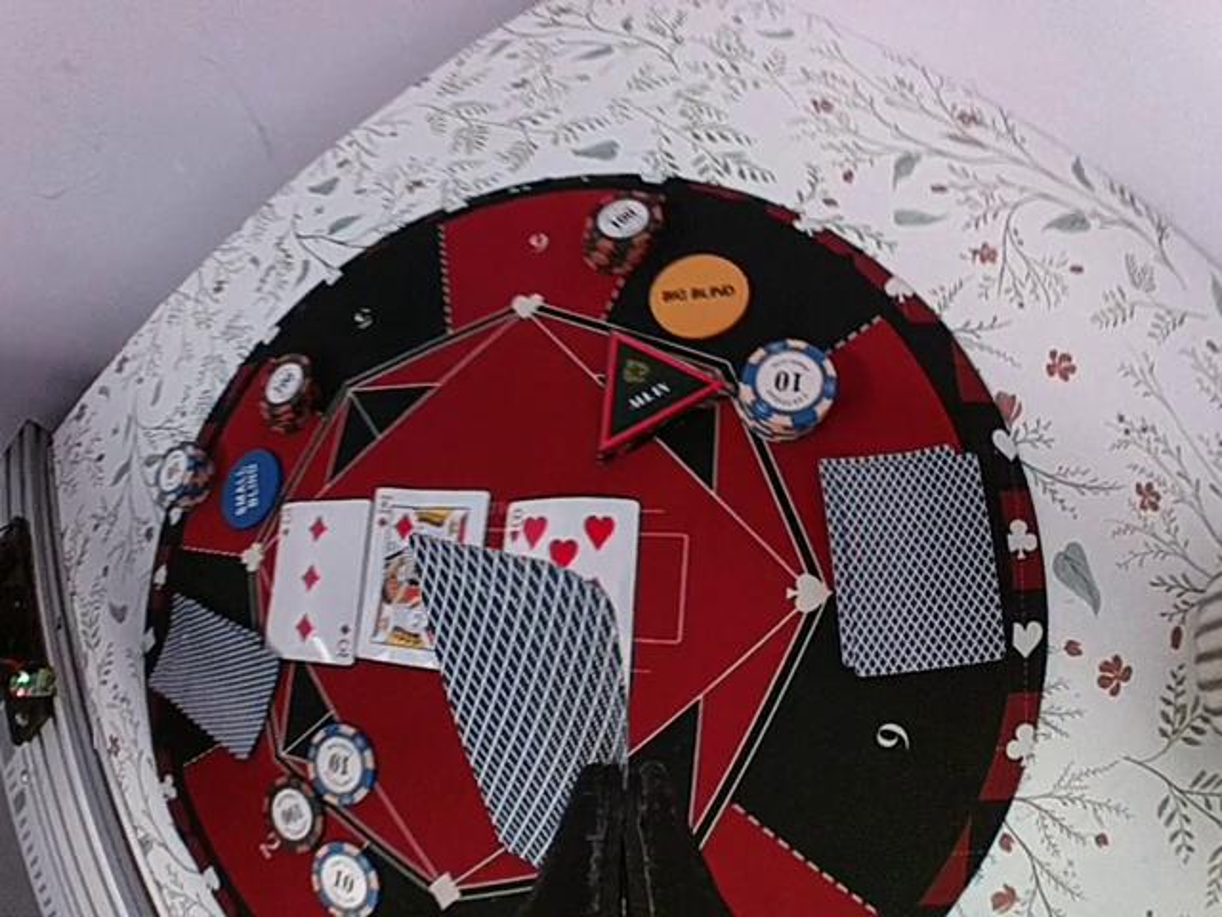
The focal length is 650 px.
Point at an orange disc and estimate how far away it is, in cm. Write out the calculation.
Position in the image: (701, 291)
Edge pixels: (650, 297), (747, 297)
Span in the image = 747 - 650 = 97 px
Physical span ≈ 4.8 cm
Depth = focal length · physical span / span in the image = 650 · 4.8 / 97 = 32.2 cm
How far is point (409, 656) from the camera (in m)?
0.28
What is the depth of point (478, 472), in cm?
30.6
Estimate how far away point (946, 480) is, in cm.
24.5
